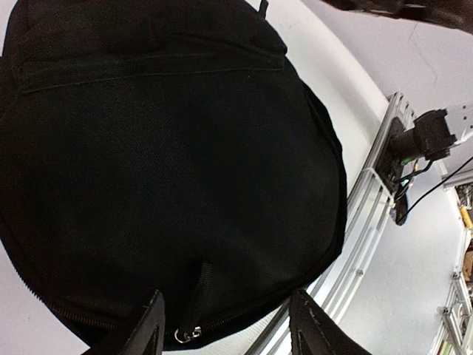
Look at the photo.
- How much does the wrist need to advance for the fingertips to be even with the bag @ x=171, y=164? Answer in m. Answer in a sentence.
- Only counting the approach direction, the bag @ x=171, y=164 is forward of the fingertip plane by 0.086 m.
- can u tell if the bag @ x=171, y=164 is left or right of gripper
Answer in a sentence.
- The side of the gripper that the bag @ x=171, y=164 is on is the left.
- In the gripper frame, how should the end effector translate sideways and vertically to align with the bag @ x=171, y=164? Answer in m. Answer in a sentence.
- In the gripper's own frame, pointing the fingers straight at the bag @ x=171, y=164 calls for a shift of 0.039 m to the left and 0.023 m up.
